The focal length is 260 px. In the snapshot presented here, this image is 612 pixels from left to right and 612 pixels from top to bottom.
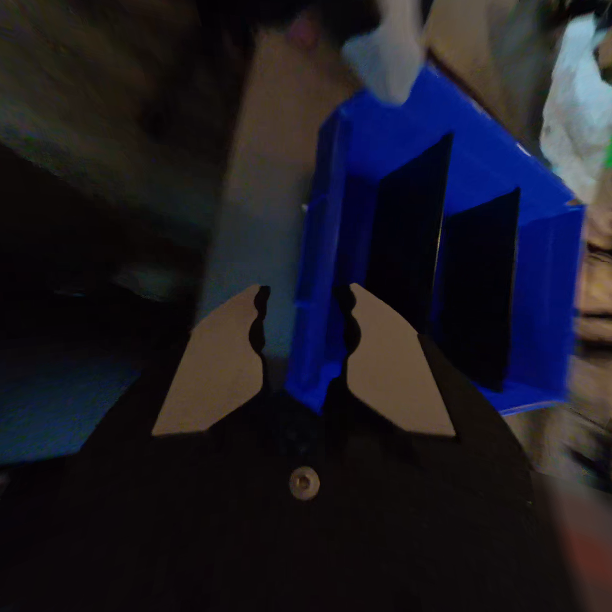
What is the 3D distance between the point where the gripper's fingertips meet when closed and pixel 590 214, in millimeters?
675

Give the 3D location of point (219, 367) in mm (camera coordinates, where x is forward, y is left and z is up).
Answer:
(78, 26, -19)

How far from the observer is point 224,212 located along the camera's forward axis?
197 millimetres

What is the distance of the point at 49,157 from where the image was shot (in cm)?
64.1

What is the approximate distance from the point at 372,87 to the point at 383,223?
14.8 centimetres

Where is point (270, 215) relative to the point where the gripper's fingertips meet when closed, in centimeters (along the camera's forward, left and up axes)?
(7.2, 2.8, 6.6)

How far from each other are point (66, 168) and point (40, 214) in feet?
2.217

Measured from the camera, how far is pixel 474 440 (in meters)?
0.061

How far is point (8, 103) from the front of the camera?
60.5 cm

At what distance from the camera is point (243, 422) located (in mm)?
68

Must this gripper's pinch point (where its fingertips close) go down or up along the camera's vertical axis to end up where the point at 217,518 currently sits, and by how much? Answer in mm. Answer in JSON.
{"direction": "down", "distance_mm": 47}

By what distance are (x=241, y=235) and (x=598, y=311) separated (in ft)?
7.296

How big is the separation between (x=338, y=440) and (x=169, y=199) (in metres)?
0.835

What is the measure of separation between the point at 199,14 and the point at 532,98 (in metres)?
0.786

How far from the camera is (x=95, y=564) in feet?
0.131

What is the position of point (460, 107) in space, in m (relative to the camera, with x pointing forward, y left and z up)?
(0.172, -0.104, 0.133)

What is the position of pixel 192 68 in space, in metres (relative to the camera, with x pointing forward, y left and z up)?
(0.806, 0.356, 0.747)

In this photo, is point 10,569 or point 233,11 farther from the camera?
point 10,569

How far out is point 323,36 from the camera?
238 mm

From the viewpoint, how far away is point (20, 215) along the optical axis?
0.191 meters

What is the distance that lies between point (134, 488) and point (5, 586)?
296 mm

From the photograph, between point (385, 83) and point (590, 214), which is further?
point (590, 214)

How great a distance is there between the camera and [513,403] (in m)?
0.238

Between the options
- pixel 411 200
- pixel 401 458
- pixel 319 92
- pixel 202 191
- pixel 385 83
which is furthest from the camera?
pixel 202 191

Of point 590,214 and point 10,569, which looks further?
point 590,214

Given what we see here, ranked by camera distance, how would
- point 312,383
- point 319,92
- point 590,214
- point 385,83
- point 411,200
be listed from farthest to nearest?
point 590,214 > point 319,92 > point 411,200 > point 312,383 > point 385,83

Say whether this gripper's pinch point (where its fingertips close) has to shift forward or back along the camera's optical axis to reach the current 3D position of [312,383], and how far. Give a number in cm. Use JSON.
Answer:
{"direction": "forward", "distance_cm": 3.8}
